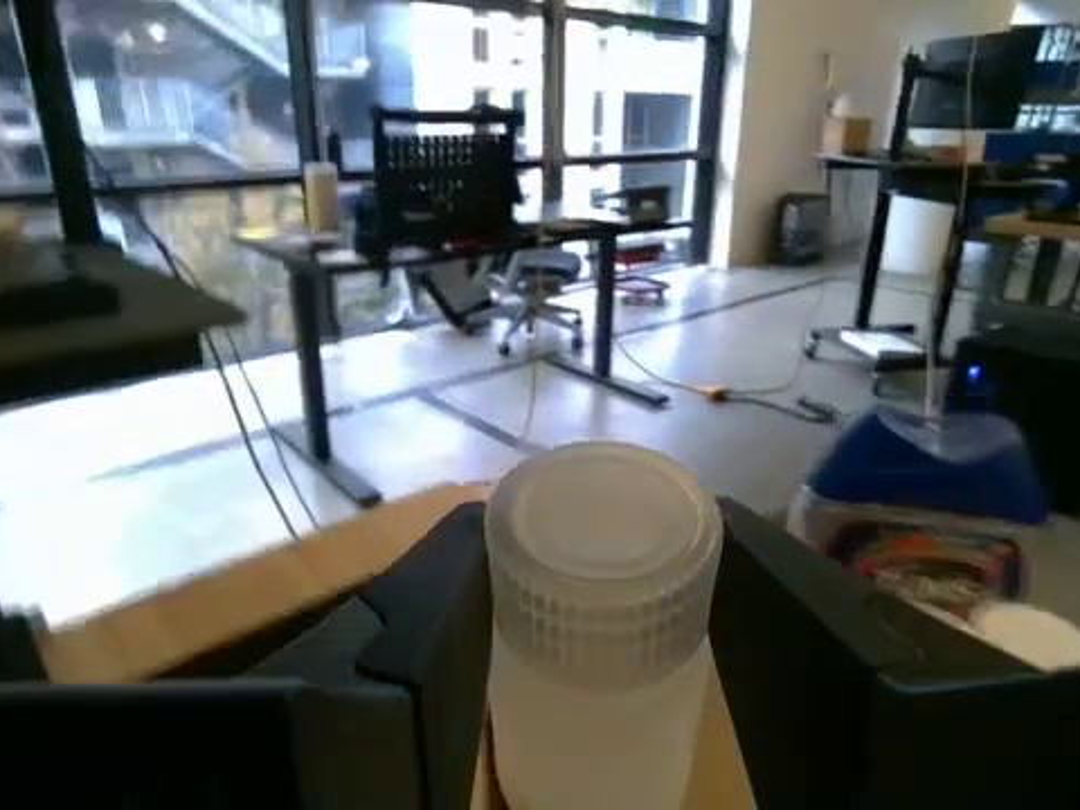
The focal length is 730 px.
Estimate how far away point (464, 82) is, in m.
3.879
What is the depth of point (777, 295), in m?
4.808
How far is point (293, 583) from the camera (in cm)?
54.3
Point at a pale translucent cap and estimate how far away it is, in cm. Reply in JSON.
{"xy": [604, 520], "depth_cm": 9.3}
